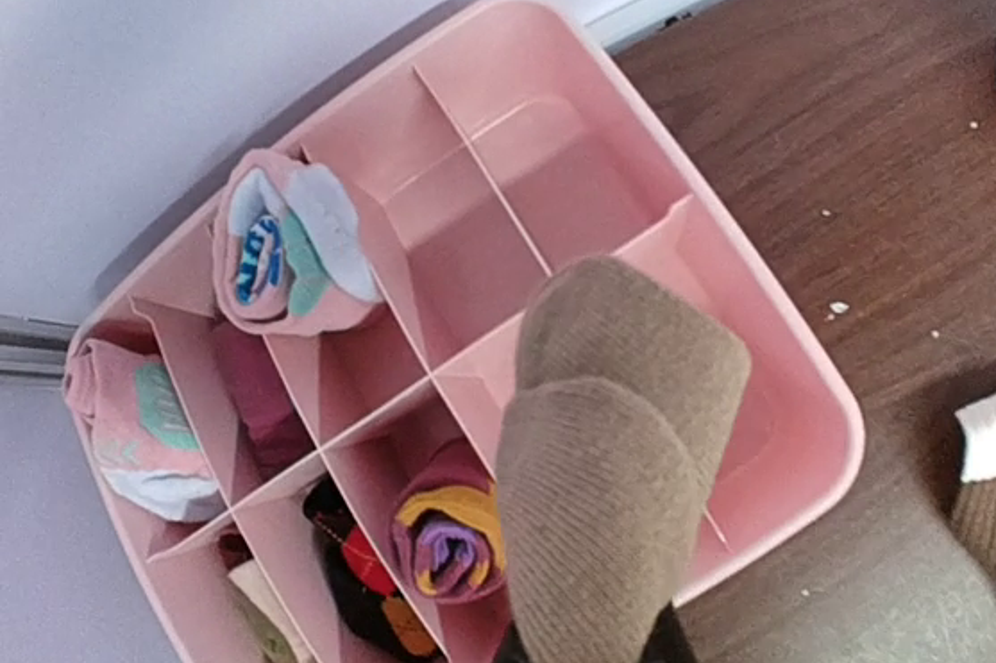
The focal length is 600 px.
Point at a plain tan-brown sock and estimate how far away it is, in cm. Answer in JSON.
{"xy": [617, 486], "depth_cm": 7.6}
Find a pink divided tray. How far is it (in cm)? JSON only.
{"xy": [796, 379], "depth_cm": 21.5}
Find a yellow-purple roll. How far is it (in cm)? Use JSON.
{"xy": [449, 540], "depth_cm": 19.3}
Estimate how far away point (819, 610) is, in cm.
25.4
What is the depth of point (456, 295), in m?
0.290
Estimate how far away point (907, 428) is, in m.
0.263
